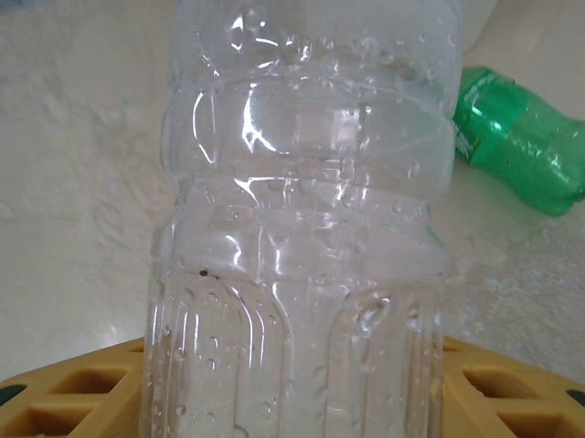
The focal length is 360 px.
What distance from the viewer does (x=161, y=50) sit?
376 millimetres

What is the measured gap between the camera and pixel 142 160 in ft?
1.01

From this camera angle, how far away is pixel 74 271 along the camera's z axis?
26.2cm

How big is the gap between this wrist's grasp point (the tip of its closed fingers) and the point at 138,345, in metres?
0.04

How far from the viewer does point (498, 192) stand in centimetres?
27.2

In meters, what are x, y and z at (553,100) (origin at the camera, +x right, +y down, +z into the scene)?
(0.231, -0.102, 0.313)

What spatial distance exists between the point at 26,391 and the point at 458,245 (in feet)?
0.83

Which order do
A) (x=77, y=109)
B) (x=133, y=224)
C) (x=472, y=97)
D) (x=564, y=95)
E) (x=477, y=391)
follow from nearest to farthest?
(x=477, y=391)
(x=472, y=97)
(x=133, y=224)
(x=564, y=95)
(x=77, y=109)

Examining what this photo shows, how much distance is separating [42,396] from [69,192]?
280 mm

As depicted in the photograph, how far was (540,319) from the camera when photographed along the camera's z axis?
22.7cm

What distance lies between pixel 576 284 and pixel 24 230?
40.4cm

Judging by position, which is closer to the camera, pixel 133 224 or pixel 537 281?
pixel 537 281

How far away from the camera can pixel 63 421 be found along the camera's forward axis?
5.9 cm

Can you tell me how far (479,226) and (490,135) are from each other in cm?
6.5

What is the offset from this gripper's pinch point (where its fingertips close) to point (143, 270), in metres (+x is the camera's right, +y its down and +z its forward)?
(-0.107, 0.005, 0.166)

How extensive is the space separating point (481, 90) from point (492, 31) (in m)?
0.17

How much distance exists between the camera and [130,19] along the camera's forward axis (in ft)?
1.33

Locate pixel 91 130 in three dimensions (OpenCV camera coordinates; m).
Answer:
(-0.182, -0.079, 0.328)

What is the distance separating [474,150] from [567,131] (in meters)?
0.06

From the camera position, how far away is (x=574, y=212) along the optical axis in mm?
262

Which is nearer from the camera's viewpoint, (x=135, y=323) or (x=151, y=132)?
(x=135, y=323)

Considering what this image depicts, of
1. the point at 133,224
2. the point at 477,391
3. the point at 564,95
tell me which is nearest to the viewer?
the point at 477,391

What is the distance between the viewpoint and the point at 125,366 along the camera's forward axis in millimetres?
71

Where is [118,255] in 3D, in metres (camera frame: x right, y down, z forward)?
(-0.128, 0.029, 0.266)

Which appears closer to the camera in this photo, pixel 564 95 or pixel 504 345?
pixel 504 345

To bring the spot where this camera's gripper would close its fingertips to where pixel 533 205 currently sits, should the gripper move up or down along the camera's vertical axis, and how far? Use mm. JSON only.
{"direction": "up", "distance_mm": 42}

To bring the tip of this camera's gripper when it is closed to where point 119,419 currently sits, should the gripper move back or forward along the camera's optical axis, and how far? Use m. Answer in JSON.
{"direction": "back", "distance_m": 0.034}
